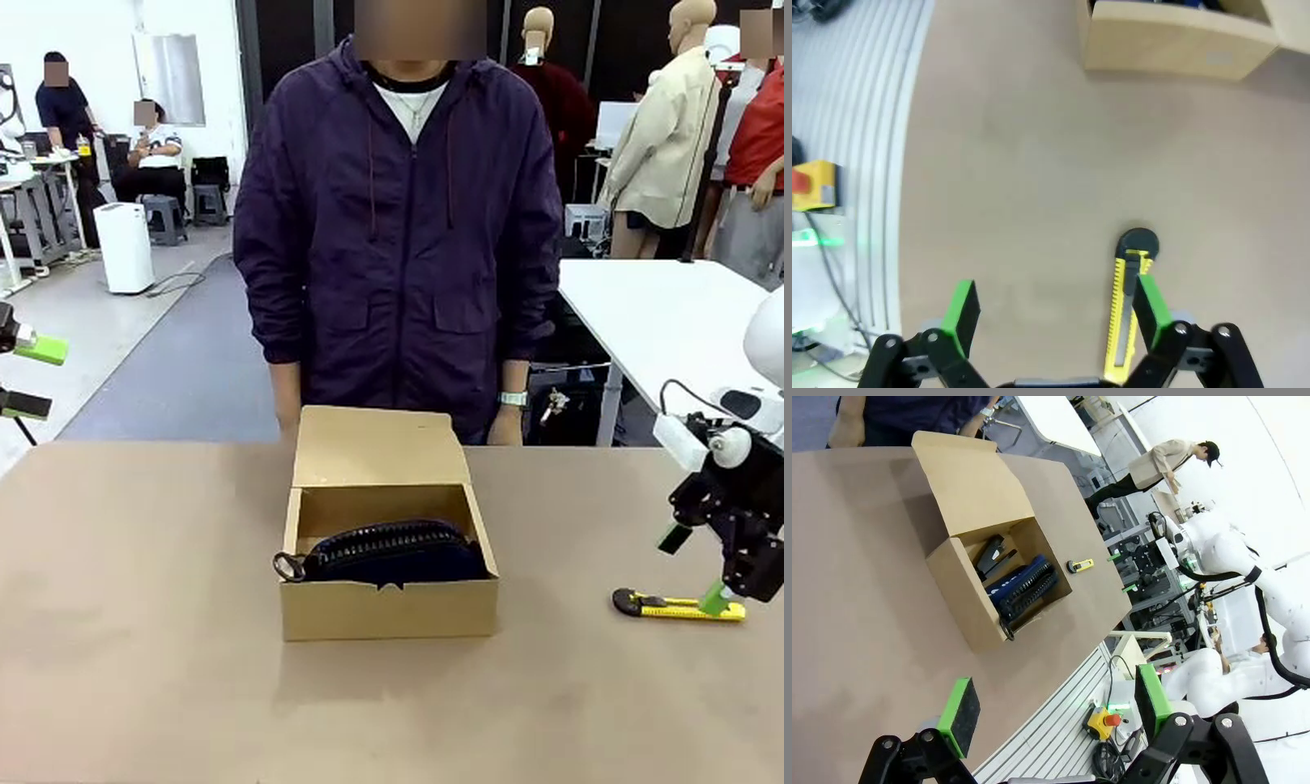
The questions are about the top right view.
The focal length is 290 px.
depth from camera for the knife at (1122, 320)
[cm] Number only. 24.2
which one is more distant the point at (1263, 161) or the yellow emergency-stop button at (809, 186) yellow emergency-stop button at (809, 186)
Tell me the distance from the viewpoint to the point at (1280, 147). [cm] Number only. 25.4
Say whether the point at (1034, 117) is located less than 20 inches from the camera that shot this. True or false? True
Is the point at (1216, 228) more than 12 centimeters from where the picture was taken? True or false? True
